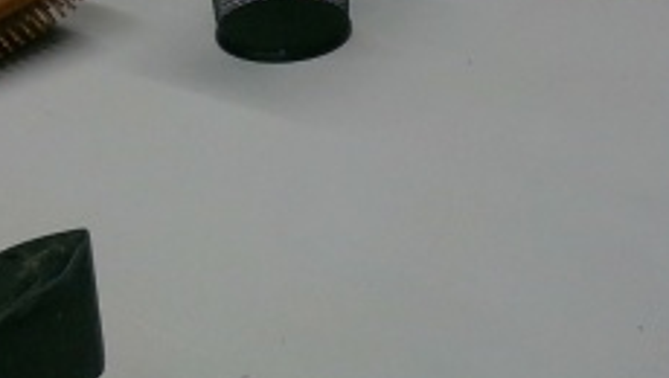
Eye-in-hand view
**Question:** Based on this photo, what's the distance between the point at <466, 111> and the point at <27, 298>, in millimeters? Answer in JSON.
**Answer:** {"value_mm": 270}

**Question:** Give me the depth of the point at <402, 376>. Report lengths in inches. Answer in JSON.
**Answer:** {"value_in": 7.7}

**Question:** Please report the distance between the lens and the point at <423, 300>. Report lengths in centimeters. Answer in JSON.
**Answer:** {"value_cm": 21.9}

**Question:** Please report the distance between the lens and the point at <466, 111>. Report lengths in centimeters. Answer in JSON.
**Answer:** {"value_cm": 31.4}

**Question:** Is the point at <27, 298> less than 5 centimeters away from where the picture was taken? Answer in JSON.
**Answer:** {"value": false}

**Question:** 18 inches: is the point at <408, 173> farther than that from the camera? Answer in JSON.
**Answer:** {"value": false}

